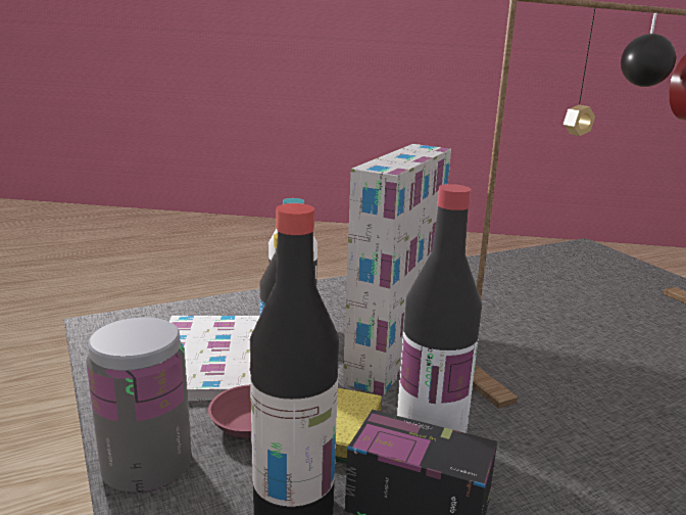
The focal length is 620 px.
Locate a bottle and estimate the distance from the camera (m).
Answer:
(442, 324), 0.580 m

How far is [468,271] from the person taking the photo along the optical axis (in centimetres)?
58.7

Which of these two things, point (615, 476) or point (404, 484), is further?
point (615, 476)

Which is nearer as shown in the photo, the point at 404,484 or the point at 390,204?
the point at 404,484

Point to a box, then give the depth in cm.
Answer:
(417, 469), 54.5 cm

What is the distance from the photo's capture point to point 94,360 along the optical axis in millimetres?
572

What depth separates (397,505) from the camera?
56.6cm

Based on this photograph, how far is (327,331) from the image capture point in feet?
1.675

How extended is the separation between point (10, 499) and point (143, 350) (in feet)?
4.157

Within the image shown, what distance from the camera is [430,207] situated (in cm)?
81.1

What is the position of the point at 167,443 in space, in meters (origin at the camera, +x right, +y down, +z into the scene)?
(-0.169, 0.180, 0.604)

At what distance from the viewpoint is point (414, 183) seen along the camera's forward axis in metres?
0.738

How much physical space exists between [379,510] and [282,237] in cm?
28.1

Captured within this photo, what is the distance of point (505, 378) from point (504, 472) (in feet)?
0.640

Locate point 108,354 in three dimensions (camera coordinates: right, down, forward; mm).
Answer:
(-209, 86, 563)

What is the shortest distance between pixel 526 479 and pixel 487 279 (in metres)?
0.560

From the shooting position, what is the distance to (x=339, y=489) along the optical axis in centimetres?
62.2

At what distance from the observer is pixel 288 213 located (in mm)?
477

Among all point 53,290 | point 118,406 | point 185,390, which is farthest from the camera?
point 53,290
